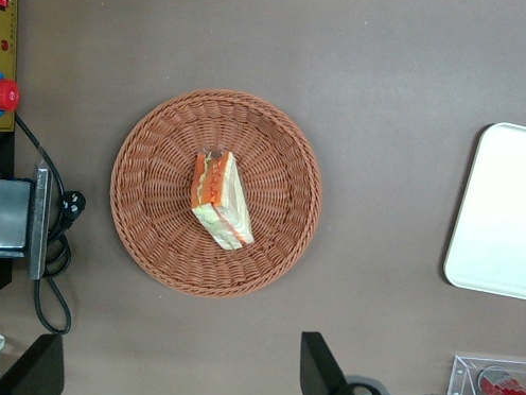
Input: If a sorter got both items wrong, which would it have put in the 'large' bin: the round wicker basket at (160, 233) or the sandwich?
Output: the sandwich
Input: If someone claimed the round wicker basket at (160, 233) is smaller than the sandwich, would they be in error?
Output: yes
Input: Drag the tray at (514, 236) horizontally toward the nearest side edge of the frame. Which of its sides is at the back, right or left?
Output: left
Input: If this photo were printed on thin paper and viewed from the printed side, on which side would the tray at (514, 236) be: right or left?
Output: right
